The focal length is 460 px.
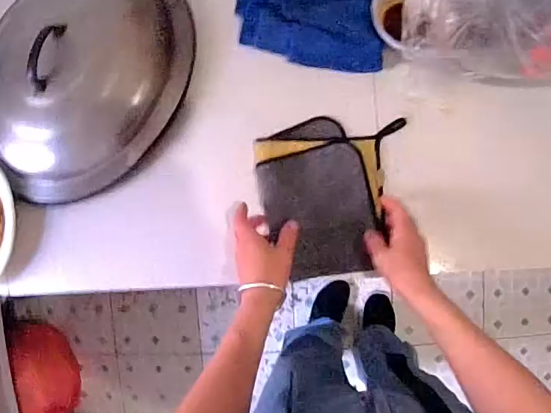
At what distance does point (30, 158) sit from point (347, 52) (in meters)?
0.487

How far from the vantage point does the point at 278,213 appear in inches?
23.41

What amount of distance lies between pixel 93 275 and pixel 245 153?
290mm

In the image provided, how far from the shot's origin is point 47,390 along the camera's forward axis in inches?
47.82

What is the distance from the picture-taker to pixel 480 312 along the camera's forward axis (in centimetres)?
130.3

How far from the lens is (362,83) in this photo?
0.619 metres

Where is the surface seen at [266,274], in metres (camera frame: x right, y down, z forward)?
(-0.010, 0.077, 0.512)

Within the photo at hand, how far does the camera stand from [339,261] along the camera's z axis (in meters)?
0.593

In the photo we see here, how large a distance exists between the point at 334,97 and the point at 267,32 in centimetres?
13.4

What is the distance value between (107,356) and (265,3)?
120.4 centimetres

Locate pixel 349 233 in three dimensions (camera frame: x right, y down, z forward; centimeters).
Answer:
(9.6, 3.4, 58.8)

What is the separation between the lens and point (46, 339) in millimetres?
1297

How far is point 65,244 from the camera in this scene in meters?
0.650

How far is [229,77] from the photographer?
24.97 inches

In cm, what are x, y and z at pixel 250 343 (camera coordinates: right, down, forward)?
(-2.6, 13.8, 45.0)

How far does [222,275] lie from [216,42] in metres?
0.336

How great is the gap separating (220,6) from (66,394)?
1.239 metres

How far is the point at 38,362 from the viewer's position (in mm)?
1223
